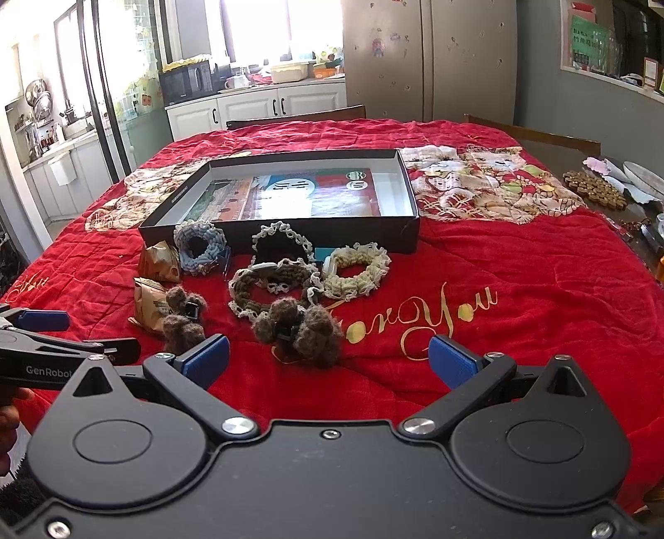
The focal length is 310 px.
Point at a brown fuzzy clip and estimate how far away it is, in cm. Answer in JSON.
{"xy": [310, 336], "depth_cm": 19.0}
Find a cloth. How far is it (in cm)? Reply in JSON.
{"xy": [538, 289], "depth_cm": 24.1}
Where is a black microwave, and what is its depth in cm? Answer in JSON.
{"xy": [185, 83], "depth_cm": 177.5}
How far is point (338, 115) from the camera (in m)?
0.891
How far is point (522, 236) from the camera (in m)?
0.314
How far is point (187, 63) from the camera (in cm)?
168.3
